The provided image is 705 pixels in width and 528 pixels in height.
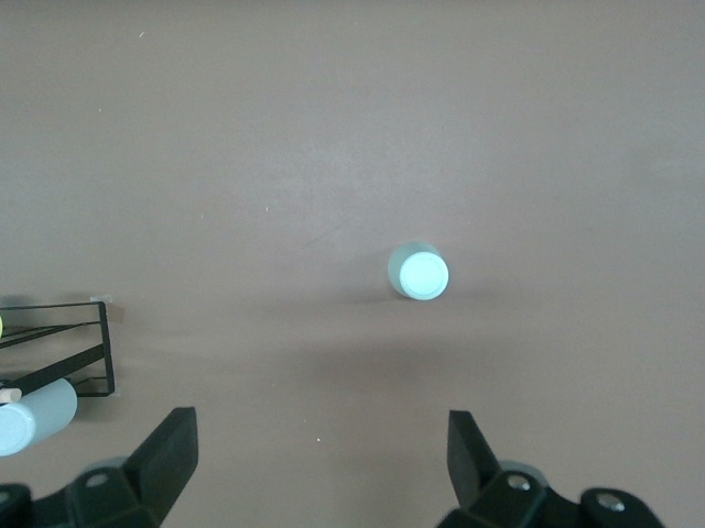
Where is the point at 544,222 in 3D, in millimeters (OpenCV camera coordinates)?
(251, -57, 563)

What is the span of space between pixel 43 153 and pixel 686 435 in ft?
3.14

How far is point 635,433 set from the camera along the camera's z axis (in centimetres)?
58.7

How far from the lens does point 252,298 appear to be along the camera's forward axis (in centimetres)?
57.7

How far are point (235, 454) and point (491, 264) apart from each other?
17.46 inches

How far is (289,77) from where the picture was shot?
0.55 meters

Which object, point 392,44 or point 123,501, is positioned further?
point 392,44

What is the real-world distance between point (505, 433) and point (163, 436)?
1.850ft

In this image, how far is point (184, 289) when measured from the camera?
22.73 inches

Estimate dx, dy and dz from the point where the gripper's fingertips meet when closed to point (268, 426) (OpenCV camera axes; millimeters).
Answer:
(-111, 165, 430)

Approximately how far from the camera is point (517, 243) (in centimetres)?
56.6

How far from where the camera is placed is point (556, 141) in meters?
0.55

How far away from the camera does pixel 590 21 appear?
53.8 centimetres

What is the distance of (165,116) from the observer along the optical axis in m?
0.56

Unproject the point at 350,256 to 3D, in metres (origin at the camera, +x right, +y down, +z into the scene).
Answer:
(-0.006, -0.012, 0.571)

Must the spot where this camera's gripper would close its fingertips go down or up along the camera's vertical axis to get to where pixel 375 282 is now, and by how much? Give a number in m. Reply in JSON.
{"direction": "up", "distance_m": 0.038}

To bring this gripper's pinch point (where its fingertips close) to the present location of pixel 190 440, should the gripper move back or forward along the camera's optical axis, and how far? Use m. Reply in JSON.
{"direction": "back", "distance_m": 0.020}

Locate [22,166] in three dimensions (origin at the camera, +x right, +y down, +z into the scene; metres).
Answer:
(-0.446, -0.133, 0.565)

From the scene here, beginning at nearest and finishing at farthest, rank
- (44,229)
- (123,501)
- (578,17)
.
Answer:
(123,501), (578,17), (44,229)

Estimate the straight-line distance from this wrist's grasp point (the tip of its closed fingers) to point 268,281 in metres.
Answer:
0.43

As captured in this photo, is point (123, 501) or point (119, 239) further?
point (119, 239)

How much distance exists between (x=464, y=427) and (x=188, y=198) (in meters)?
0.52

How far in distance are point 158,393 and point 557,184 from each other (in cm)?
61.3

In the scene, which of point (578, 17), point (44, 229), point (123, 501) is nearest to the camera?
point (123, 501)

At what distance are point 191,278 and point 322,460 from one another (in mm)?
312

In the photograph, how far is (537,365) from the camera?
58.0 cm
